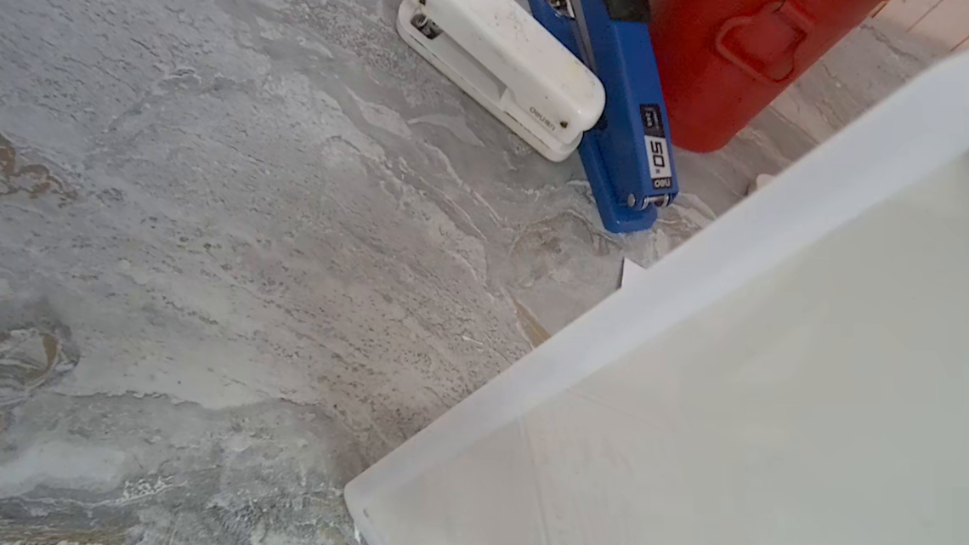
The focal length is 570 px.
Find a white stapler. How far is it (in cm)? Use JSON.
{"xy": [461, 19], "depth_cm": 25.7}
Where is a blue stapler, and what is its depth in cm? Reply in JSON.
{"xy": [586, 2], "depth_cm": 28.7}
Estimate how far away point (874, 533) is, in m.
0.11
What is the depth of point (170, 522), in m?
0.19
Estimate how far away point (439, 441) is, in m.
0.16
